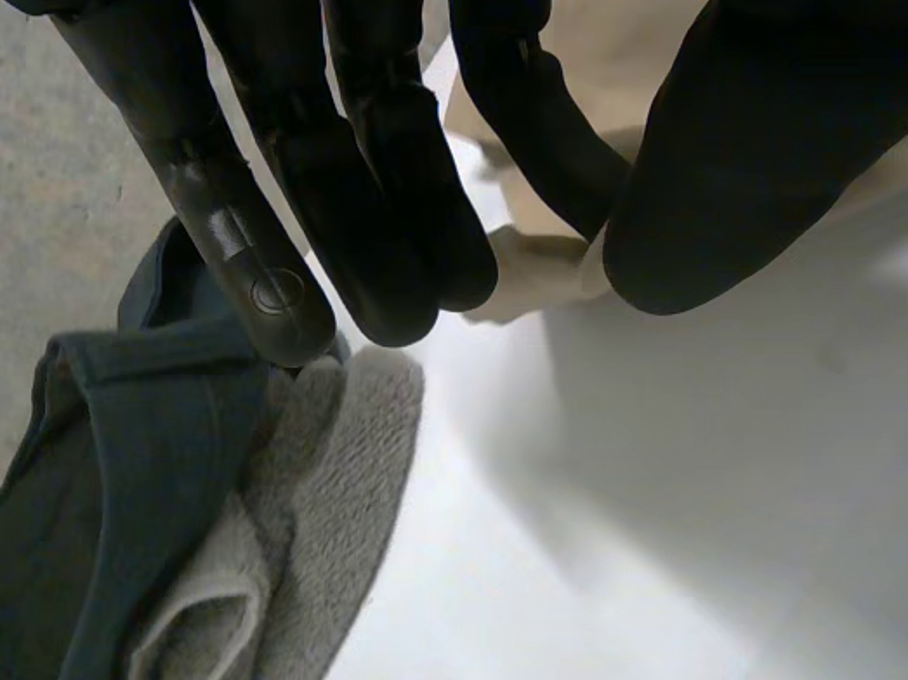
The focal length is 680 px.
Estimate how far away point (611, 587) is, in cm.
15.9
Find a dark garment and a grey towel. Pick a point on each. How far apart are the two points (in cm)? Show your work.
Dark garment: pixel (129, 460), depth ≈ 20.6 cm
Grey towel: pixel (230, 660), depth ≈ 21.4 cm
Offset across the image ≈ 7.0 cm
Depth offset = 21.4 - 20.6 = 0.8 cm
Distance = sqrt(offset across the image^2 + depth offset^2) = sqrt(7.0^2 + 0.8^2) = 7.0 cm
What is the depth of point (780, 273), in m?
0.167
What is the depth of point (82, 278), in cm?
55.1
